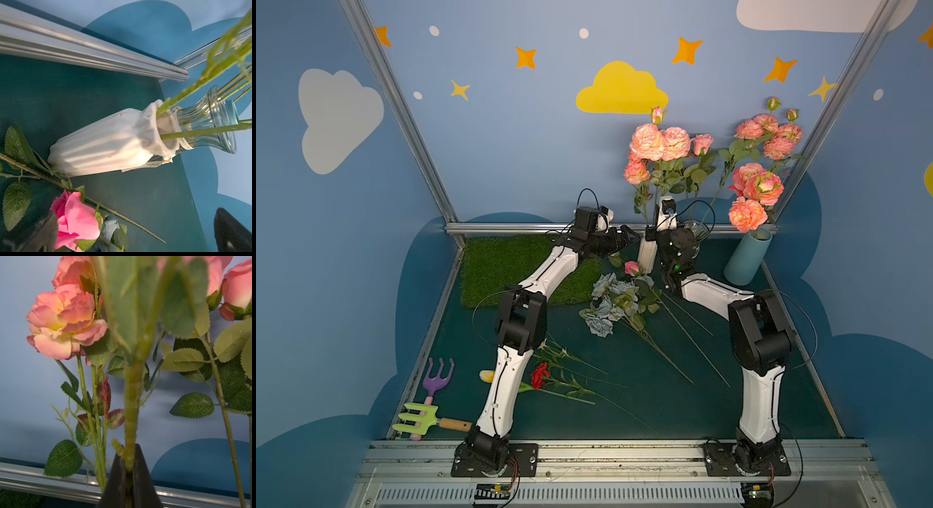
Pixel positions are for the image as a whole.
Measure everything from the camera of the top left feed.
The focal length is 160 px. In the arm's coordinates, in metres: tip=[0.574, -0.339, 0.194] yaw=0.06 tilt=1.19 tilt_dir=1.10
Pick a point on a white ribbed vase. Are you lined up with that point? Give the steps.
White ribbed vase: at (108, 143)
Where the gripper would land if lowered vertically: (28, 209)
Gap right in the image ≈ 0.022 m
Gap up in the image ≈ 0.056 m
Image right, in the arm's axes = (cos(yaw), sin(yaw)) = (cos(0.06), sin(0.06)) = (0.998, 0.060)
Image up, in the arm's axes = (-sin(yaw), cos(yaw)) = (-0.060, 0.998)
Move = gap right · image right + gap up · image up = 0.022 · (0.998, 0.060) + 0.056 · (-0.060, 0.998) = (0.019, 0.057) m
New position = tip + move = (0.574, -0.339) + (0.019, 0.057) = (0.593, -0.282) m
Distance to move = √(0.019² + 0.057²) = 0.060 m
Lined up (within 0.02 m)? 0.060 ≥ 0.02, so no
